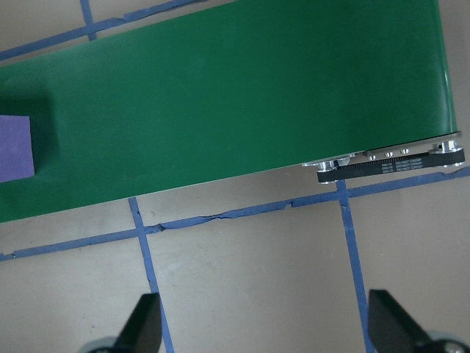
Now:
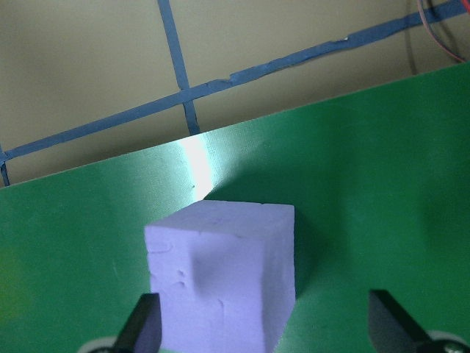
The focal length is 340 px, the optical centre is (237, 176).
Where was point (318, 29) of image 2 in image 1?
out of view
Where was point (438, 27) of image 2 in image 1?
out of view
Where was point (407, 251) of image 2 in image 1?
[218, 114]
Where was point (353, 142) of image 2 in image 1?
[186, 49]
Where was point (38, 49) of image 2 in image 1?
out of view
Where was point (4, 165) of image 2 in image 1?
out of view
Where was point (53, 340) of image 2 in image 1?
out of view
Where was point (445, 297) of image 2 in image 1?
[239, 140]
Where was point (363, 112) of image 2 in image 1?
[191, 30]
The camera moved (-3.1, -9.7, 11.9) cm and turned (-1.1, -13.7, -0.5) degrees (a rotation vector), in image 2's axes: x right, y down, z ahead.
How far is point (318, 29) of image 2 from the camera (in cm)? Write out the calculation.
Match in image 1: out of view, so can't triangulate
Depth by eye ≈ 23.3 cm
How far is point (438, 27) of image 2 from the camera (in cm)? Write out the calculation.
Match in image 1: out of view, so can't triangulate
Depth by eye ≈ 20.9 cm
